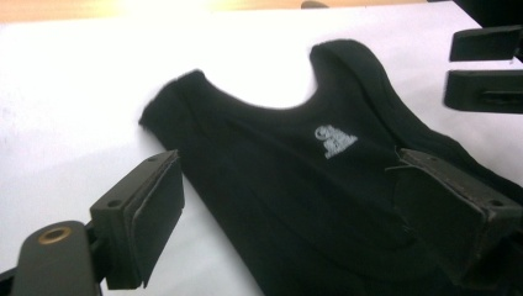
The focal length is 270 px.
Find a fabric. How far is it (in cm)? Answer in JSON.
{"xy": [278, 185], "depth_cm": 16.3}
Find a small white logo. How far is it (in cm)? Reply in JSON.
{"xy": [334, 142], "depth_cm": 19.5}
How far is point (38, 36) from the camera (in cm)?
17.2
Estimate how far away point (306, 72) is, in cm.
22.7
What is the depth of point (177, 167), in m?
0.096
